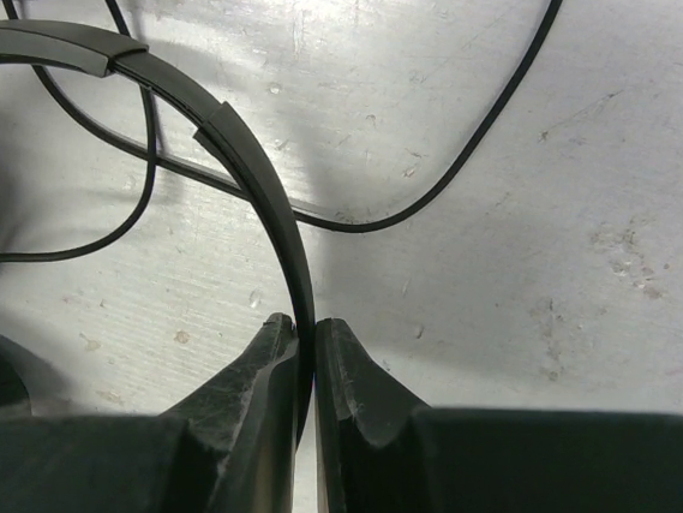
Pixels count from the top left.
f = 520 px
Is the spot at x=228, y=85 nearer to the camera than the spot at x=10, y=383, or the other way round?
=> The spot at x=228, y=85
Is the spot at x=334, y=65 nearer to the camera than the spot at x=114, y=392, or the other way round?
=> The spot at x=334, y=65
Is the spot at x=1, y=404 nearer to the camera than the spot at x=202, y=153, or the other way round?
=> The spot at x=202, y=153
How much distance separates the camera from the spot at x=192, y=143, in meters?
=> Approximately 0.153 metres
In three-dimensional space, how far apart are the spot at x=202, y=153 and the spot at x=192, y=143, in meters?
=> Approximately 0.004 metres
